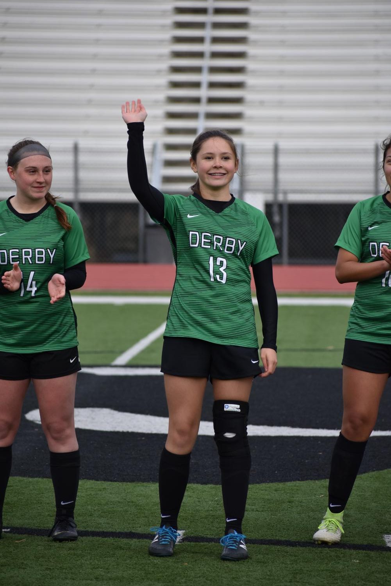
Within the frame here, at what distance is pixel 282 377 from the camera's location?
14.0 meters

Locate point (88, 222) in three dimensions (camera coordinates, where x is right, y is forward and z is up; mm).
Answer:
(-2342, 34312, 1553)

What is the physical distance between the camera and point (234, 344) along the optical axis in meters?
6.09

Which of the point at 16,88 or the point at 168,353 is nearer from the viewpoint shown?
the point at 168,353

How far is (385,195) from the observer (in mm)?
6629

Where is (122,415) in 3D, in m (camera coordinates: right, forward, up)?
(-0.52, 11.16, -0.87)

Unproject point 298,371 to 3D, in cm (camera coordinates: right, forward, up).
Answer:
(96, 1459, -73)

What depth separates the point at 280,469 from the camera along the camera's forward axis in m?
8.70

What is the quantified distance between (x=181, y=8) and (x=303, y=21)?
403 centimetres

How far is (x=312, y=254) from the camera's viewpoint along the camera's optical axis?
107 feet

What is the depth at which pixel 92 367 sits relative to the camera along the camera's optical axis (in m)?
14.8

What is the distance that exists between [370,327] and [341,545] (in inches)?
35.7

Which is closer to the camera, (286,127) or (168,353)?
(168,353)

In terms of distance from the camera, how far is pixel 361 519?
7.07 meters

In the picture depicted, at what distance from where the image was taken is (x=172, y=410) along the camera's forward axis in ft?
20.2

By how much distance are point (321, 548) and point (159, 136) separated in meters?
34.5

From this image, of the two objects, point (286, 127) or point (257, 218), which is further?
point (286, 127)

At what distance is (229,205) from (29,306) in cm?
92

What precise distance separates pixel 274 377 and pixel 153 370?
4.00ft

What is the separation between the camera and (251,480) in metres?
8.28

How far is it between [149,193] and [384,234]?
1076 millimetres
